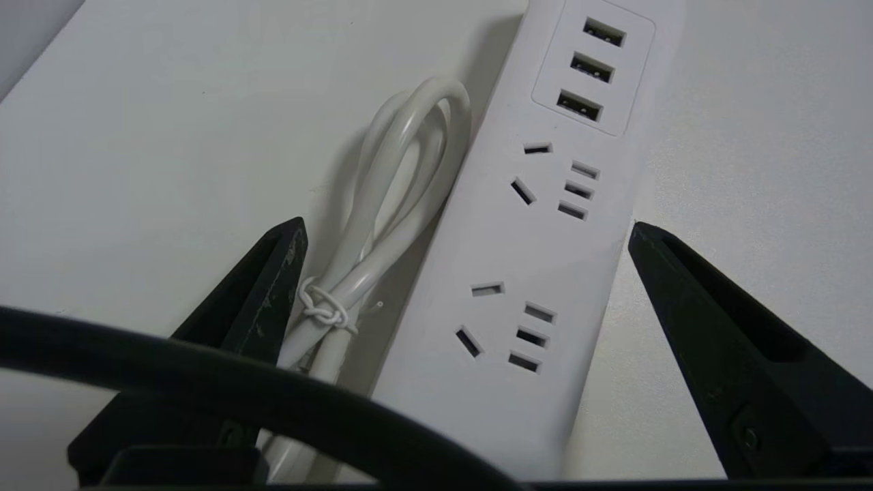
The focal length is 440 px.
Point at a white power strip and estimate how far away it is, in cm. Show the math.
Position in the image: (518, 239)
Endpoints: (449, 197), (621, 244)
Size in pixels = √((621 - 449)² + (244 - 197)²) = 178 px
True size ≈ 4.7 cm
Depth = focal length · true size / size in pixels = 440 · 4.7 / 178 = 11.6 cm
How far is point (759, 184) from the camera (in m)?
0.157
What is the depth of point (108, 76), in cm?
13.9
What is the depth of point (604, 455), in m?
0.131
